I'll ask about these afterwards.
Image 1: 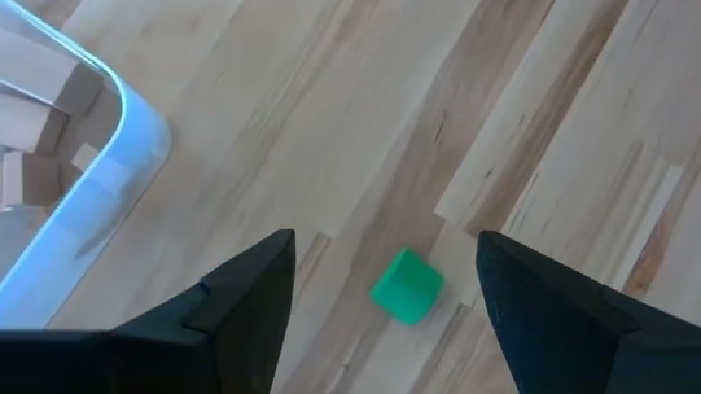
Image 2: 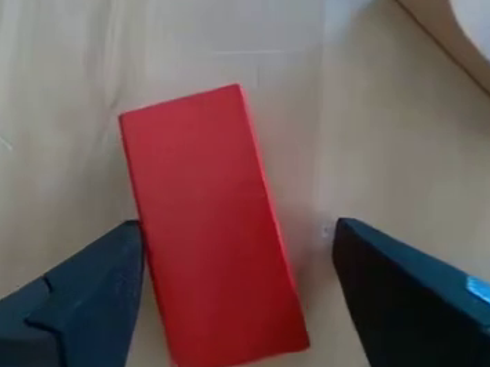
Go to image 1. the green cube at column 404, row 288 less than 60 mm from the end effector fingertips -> No
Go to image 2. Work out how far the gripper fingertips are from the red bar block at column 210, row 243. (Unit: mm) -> 15 mm
